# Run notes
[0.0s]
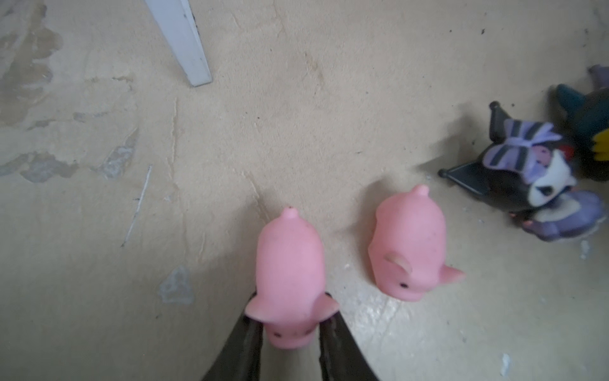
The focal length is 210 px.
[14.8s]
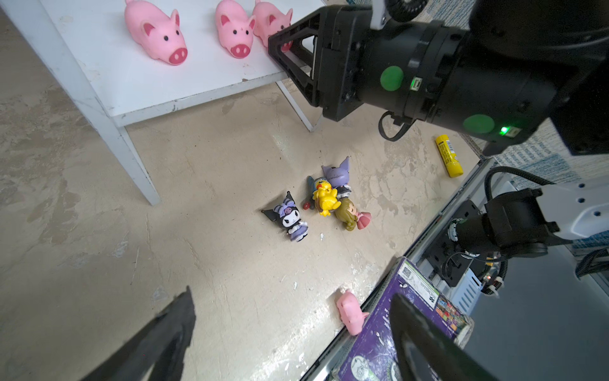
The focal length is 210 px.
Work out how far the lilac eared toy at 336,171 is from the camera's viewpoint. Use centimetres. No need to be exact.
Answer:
36
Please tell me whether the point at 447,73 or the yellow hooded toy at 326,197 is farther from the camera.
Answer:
yellow hooded toy at 326,197
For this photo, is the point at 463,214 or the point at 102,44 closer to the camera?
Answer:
point at 102,44
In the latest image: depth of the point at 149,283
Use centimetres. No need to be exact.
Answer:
25
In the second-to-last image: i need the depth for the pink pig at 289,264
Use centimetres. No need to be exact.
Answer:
8
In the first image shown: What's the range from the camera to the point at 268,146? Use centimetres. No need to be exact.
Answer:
12
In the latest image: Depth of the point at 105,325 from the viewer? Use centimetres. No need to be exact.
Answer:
23
